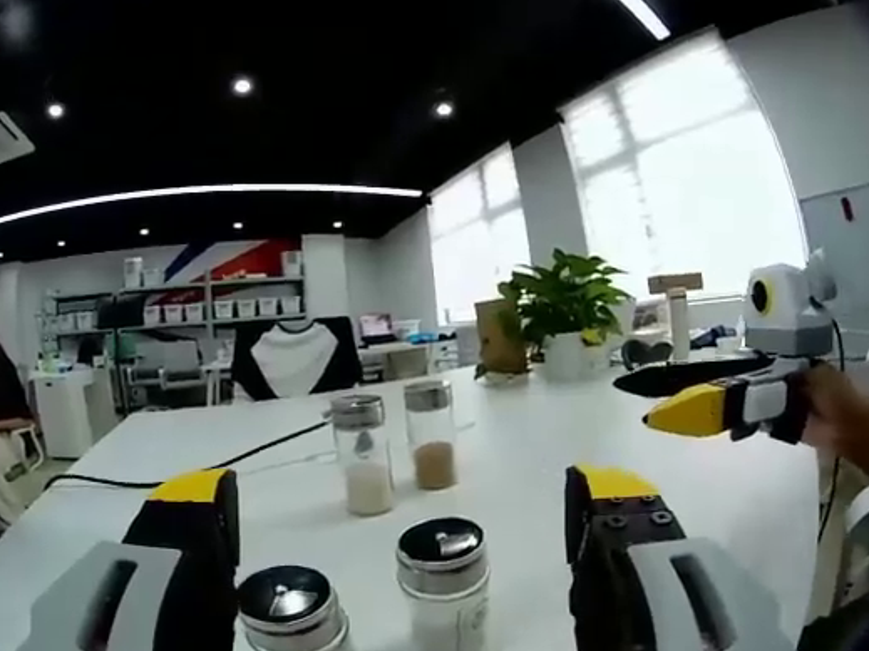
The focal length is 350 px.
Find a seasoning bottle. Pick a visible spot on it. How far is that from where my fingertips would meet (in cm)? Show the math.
Where the fingertips would meet: at (397, 452), depth ≈ 12.4 cm
Seasoning bottle: at (429, 400), depth ≈ 38.0 cm
Forward = object depth − fingertip depth = 38.0 − 12.4 = 25.6 cm
Right of the fingertips ≈ 3.0 cm
Down from the fingertips ≈ 4.2 cm
Distance = √(forward² + right² + down²) = √(25.6² + 3.0² + 4.2²) = 26.1 cm
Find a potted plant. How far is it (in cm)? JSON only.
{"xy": [563, 303], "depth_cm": 90.1}
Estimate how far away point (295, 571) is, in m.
0.119
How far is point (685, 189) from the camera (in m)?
1.653
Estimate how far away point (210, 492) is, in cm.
8.1
